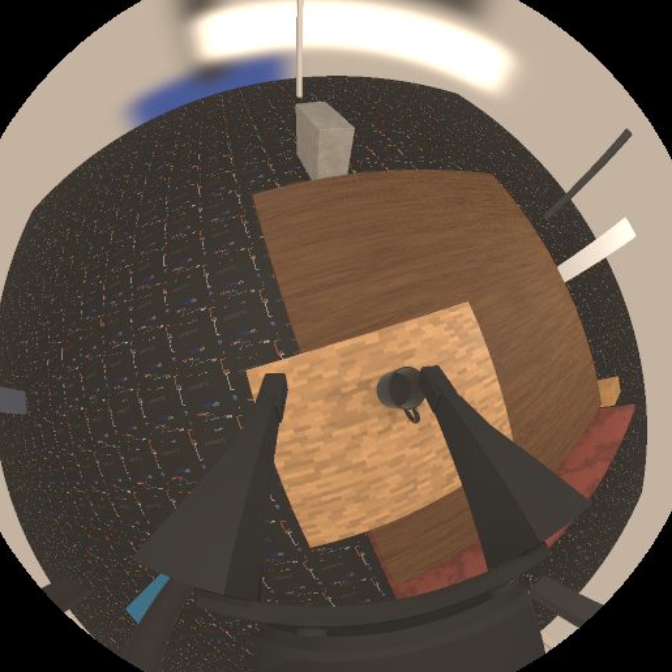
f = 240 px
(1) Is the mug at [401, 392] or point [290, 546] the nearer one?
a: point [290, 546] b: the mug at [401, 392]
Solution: b
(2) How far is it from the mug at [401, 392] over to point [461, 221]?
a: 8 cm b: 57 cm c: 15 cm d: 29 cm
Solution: b
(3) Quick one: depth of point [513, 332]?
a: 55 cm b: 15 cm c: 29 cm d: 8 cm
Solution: a
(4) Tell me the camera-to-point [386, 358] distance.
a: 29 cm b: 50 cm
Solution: b
